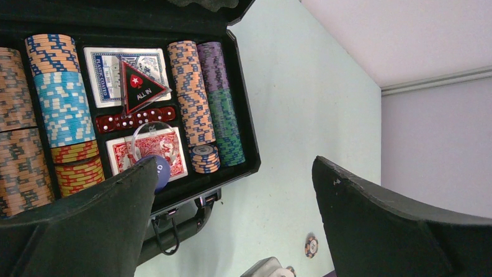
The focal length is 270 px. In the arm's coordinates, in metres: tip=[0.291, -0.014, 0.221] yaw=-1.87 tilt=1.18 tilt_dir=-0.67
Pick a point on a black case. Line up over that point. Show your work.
Black case: pixel (21, 9)
Going straight down, the gripper lands at: (110, 168)
Gap right in the image: about -0.098 m
Gap up in the image: about 0.129 m
Image right, in the arm's axes = (cos(yaw), sin(yaw)) = (cos(-1.87), sin(-1.87)) = (-0.295, -0.956)
Image up, in the arm's axes = (-sin(yaw), cos(yaw)) = (0.956, -0.295)
Move = gap right * image right + gap up * image up = -0.098 * (-0.295, -0.956) + 0.129 * (0.956, -0.295) = (0.152, 0.056) m
Goal = tip + move = (0.291, -0.014) + (0.152, 0.056) = (0.443, 0.042) m
Length of the move = sqrt(0.152^2 + 0.056^2) = 0.162 m
Lined up already (within 0.02 m)? 0.162 >= 0.02, so no
